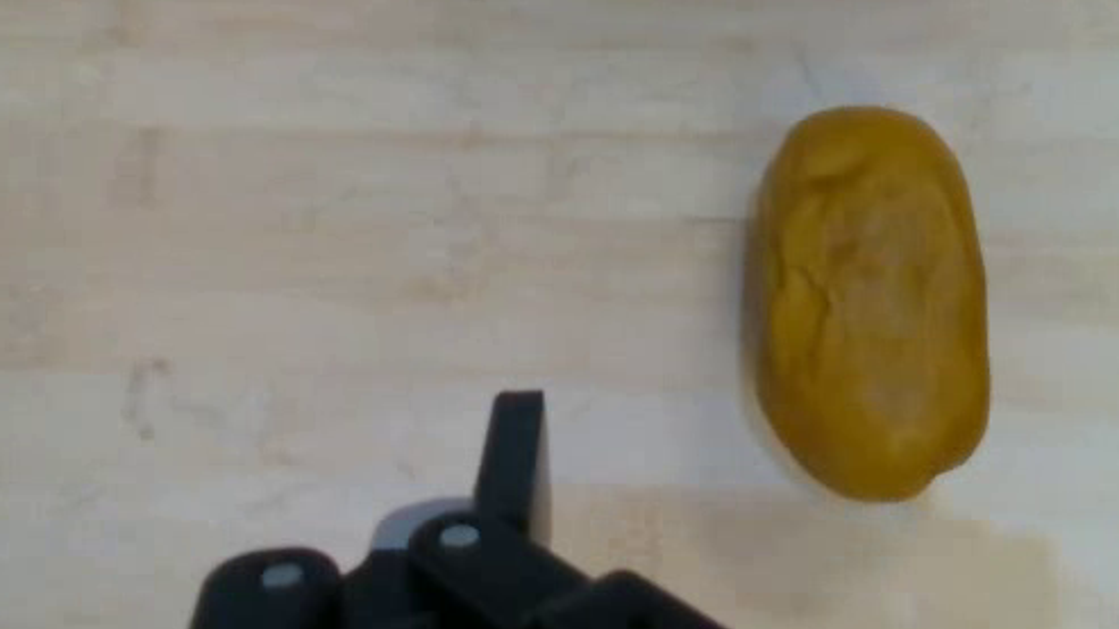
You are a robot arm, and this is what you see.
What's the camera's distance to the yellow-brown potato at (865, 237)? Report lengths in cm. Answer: Looks like 31.5 cm.
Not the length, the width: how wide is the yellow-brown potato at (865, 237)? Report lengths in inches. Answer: The yellow-brown potato at (865, 237): about 2.0 in.
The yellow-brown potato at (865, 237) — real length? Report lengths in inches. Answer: That's around 3.6 in.
